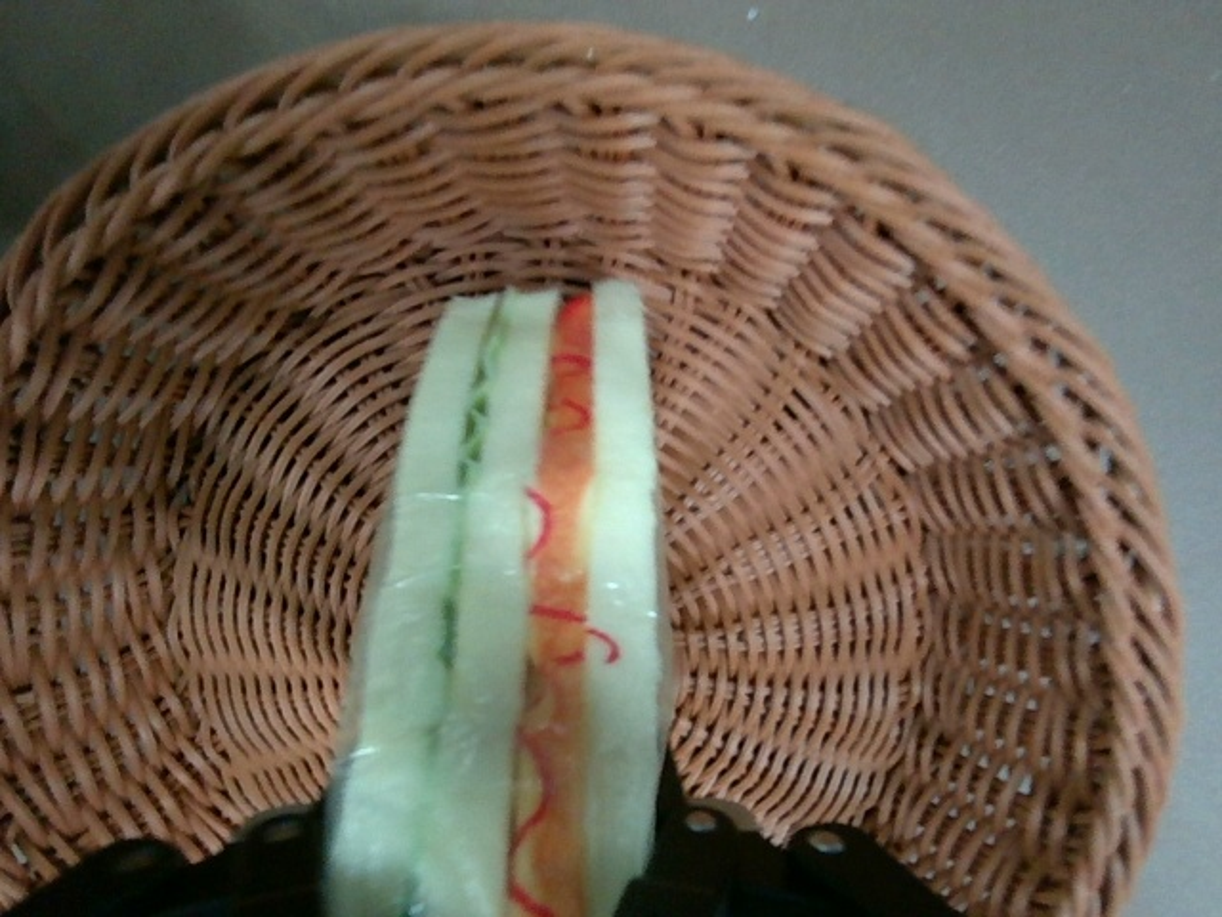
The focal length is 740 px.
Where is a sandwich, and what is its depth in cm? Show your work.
Pixel: (505, 631)
Opposite edges: (367, 585), (667, 623)
Size in the image = √((667 - 367)² + (623 - 585)²) = 302 px
Physical size ≈ 5.5 cm
Distance from the camera = focal length × physical size / size in the image = 740 × 5.5 / 302 = 13.5 cm
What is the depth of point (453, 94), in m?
0.153
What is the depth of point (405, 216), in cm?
18.0
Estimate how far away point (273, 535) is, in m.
0.212
